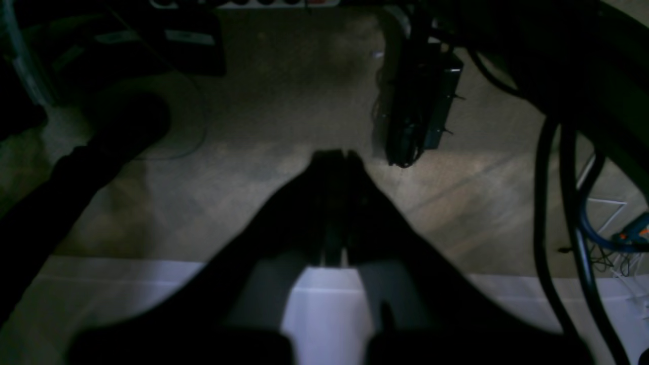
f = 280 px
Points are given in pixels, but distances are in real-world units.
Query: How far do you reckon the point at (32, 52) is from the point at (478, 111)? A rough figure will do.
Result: About 100 cm
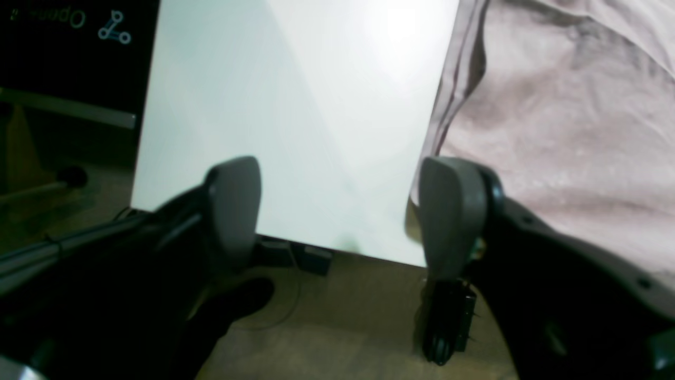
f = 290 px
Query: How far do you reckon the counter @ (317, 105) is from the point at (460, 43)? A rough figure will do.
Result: About 10 cm
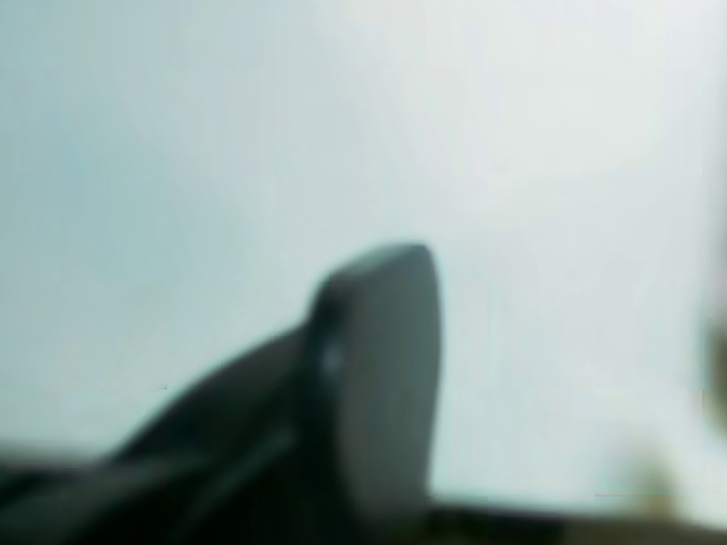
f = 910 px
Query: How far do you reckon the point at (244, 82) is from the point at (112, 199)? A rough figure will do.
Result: About 3 cm
